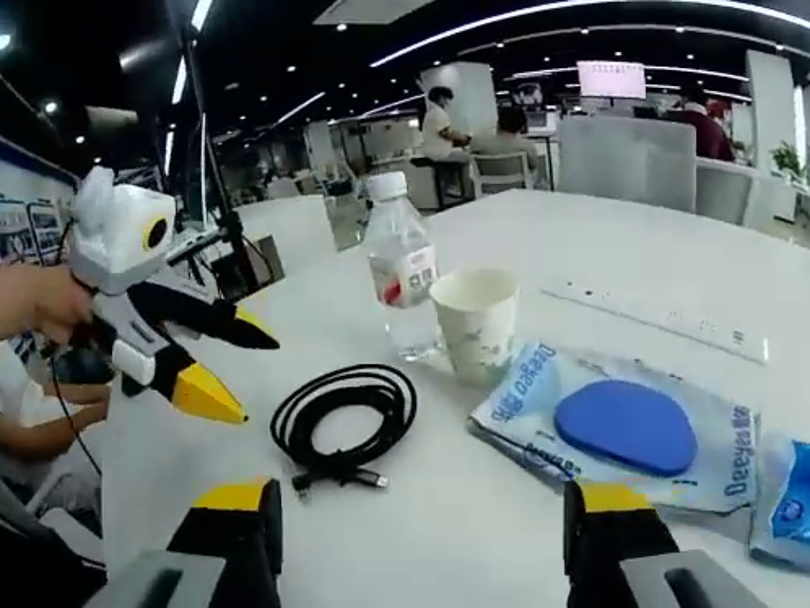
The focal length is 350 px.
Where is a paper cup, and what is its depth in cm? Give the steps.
Location: (462, 291)
Edge pixels: (474, 270), (474, 384)
Size in pixels = 384 - 270 = 114 px
True size ≈ 10.2 cm
Depth = focal length × true size / size in pixels = 350 × 10.2 / 114 = 31.3 cm
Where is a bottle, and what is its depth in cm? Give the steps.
Location: (402, 252)
Edge pixels: (371, 273), (435, 257)
Size in pixels = √((435 - 371)² + (273 - 257)²) = 66 px
True size ≈ 6.0 cm
Depth = focal length × true size / size in pixels = 350 × 6.0 / 66 = 31.8 cm
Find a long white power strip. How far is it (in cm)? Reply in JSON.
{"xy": [701, 325], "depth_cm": 29.6}
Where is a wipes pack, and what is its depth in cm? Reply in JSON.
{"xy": [513, 418], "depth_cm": 24.7}
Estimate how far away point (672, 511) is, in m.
0.158
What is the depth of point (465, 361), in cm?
28.7
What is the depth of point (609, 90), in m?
1.947
